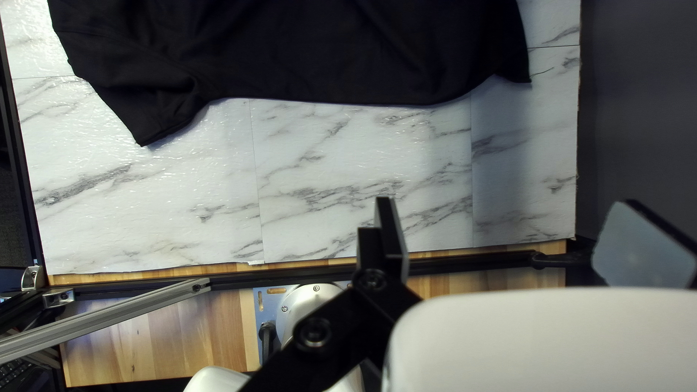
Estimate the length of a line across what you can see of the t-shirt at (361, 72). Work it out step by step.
Physical size ≈ 60.3 cm
Edges: (74, 72), (528, 72)
Size in pixels = 528 - 74 = 454 px
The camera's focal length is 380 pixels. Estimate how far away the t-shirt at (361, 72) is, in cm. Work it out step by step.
Depth = focal length · physical size / size in pixels = 380 · 60.3 / 454 = 50.5 cm
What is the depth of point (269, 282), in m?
0.56
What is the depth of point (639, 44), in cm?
47.9
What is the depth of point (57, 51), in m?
0.50
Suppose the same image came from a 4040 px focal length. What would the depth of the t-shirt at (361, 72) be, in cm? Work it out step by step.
Depth = focal length · physical size / size in pixels = 4040 · 60.3 / 454 = 536.6 cm
